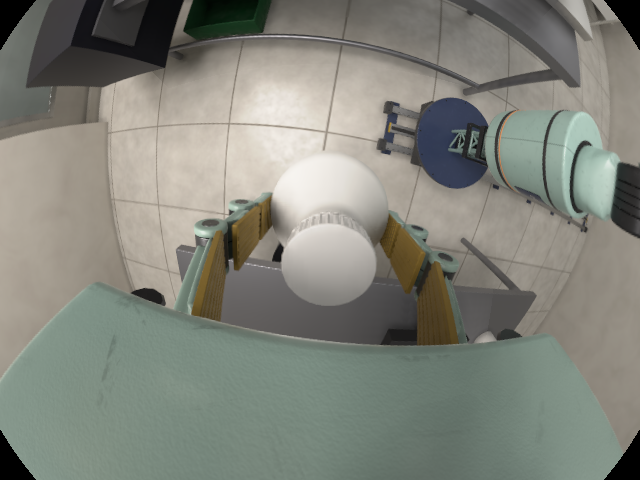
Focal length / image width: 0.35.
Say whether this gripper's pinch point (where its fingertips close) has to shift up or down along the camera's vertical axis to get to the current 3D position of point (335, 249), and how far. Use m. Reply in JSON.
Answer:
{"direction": "down", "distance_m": 0.019}

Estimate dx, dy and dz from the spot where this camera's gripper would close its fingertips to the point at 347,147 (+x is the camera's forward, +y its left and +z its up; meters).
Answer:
(1.016, -0.152, 0.521)

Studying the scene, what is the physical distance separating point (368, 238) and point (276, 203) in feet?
0.32

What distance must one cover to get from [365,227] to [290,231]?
54 mm

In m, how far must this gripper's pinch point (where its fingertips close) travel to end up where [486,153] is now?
0.72

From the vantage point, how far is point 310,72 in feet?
3.38

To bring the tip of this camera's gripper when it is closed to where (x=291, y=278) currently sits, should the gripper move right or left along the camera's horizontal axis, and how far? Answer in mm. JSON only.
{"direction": "left", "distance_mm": 23}

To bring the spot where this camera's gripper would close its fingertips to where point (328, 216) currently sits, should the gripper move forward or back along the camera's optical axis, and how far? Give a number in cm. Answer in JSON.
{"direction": "back", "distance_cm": 8.5}

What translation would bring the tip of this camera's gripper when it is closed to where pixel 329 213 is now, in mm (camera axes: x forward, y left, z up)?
(-79, 2, -1)

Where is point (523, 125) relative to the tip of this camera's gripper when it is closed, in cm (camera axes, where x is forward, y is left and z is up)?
(17.9, -55.8, 30.3)

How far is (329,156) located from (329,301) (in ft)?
0.38

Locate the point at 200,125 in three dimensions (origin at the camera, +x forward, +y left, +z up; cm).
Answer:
(116.2, 76.4, 73.2)

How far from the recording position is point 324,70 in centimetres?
102.4

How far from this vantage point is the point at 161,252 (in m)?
1.57

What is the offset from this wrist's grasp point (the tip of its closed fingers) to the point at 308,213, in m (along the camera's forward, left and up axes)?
(-0.056, 0.015, 0.002)

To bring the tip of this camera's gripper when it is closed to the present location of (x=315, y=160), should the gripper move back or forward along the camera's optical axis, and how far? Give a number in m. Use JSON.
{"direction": "back", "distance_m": 0.028}

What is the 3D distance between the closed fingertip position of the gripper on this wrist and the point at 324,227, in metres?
0.10

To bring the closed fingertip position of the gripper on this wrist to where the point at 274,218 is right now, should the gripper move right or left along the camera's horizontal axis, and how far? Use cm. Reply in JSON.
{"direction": "left", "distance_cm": 4.6}

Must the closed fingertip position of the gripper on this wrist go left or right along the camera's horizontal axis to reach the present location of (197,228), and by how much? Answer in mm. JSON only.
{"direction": "left", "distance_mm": 77}

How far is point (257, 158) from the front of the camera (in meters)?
1.26
